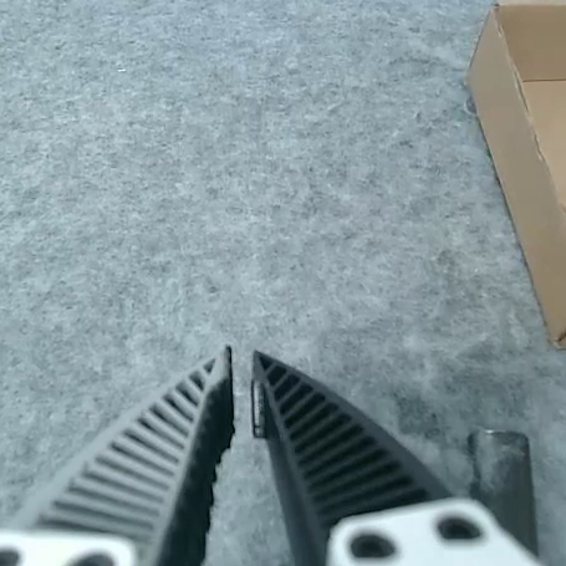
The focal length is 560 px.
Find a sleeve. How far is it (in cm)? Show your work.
Pixel: (503, 469)
Opposite edges: (469, 494), (532, 490)
Apparent span = √((532 - 469)² + (494 - 490)²) = 63 px
Physical span ≈ 1.8 cm
Distance = focal length × physical span / apparent span = 560 × 1.8 / 63 = 16.0 cm
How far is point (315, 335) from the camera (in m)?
0.188
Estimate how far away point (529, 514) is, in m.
0.159
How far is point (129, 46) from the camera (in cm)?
26.0
